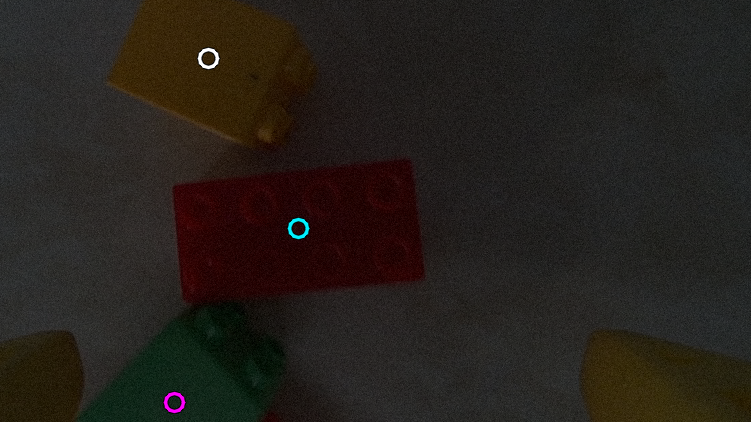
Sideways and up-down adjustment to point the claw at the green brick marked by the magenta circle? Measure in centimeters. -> Adjust 3.7 centimeters to the left and 3.4 centimeters down.
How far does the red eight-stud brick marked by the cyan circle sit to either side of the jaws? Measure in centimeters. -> 0.8 centimeters to the left, approximately.
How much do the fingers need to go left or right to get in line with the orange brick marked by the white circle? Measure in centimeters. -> 3.0 centimeters to the left, approximately.
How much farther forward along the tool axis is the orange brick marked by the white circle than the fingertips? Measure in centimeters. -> 5.8 centimeters ahead.
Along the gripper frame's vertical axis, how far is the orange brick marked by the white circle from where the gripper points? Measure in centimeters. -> 3.7 centimeters up in the tool frame.
